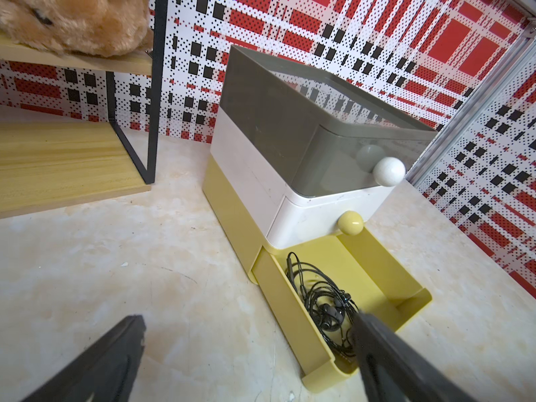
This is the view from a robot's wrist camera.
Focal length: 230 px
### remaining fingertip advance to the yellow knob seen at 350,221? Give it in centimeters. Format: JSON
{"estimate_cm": 16.6}

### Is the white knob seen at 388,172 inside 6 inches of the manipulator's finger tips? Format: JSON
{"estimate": false}

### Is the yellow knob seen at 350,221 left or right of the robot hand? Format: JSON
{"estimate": "right"}

